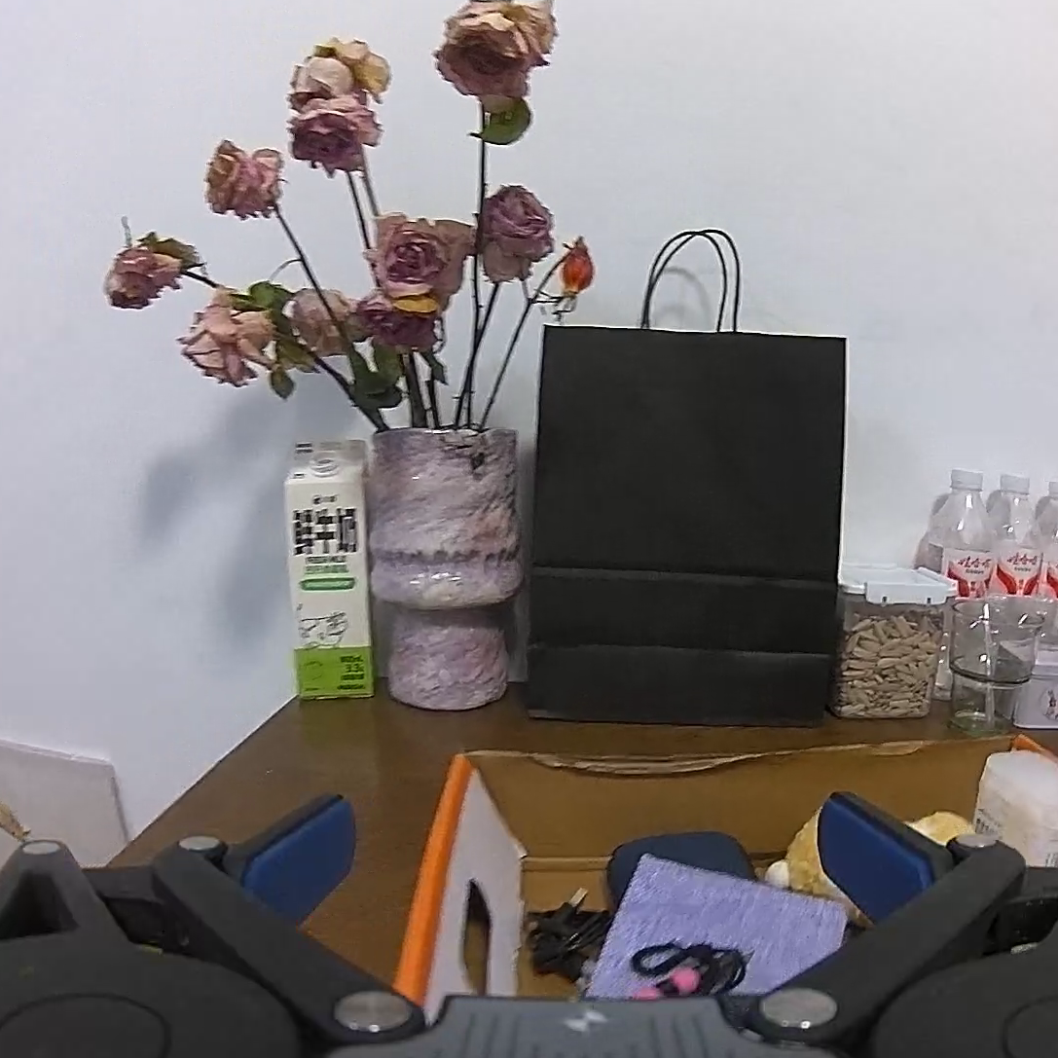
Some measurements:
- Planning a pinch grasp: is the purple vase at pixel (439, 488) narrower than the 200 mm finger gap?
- Yes.
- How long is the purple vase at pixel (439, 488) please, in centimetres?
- It's 24.3 cm long.
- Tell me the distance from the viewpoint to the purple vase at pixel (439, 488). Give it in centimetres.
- It's roughly 58.0 cm from the lens.
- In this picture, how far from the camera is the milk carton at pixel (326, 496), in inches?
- Looks like 24.2 in.
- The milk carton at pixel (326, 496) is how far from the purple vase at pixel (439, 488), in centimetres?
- Somewhere around 11.8 cm.
